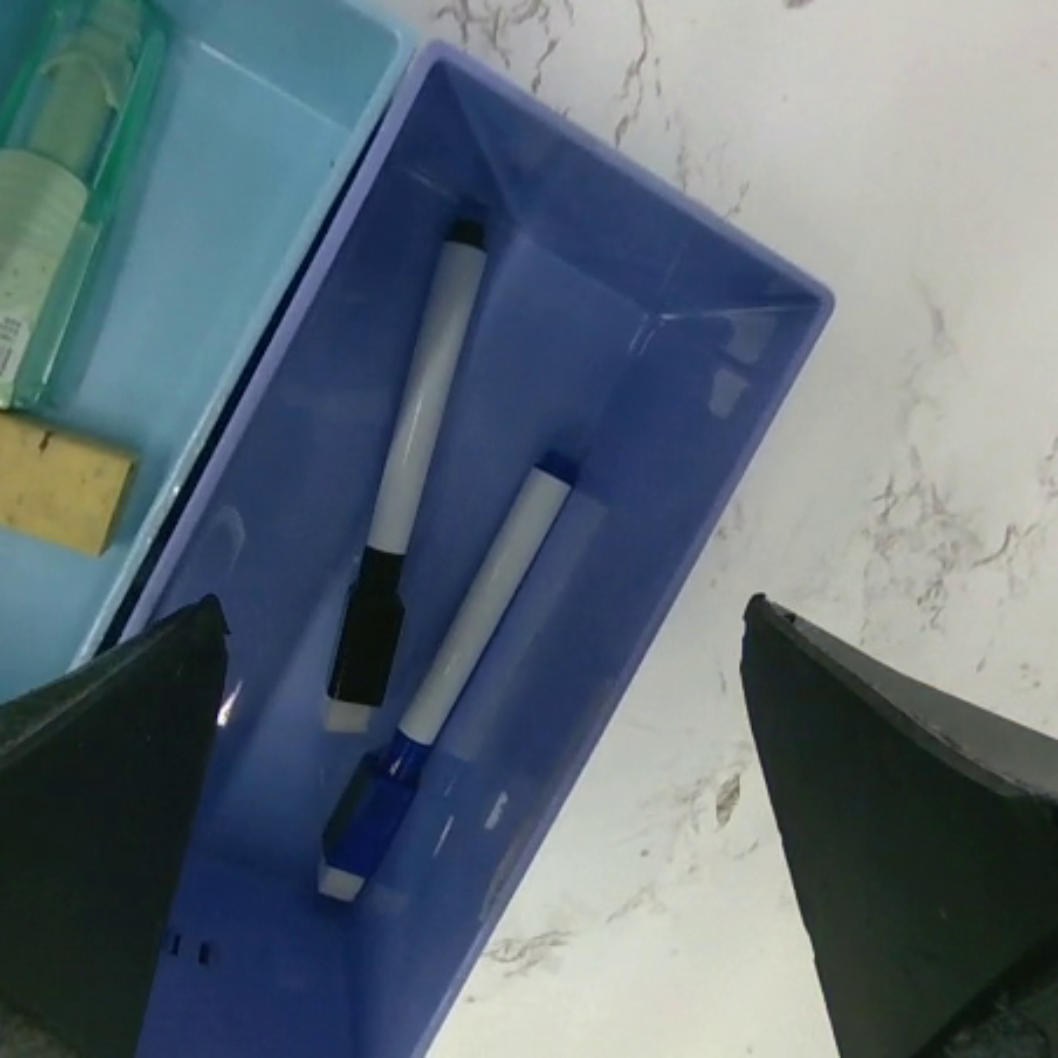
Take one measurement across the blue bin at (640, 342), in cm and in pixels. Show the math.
Real size ≈ 7.6 cm
Edges: (193, 496), (607, 719)
Size in the image = √((607 − 193)² + (719 − 496)²) = 470 px
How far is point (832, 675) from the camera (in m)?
0.11
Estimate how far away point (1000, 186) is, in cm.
22.0
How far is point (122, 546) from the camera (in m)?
0.20
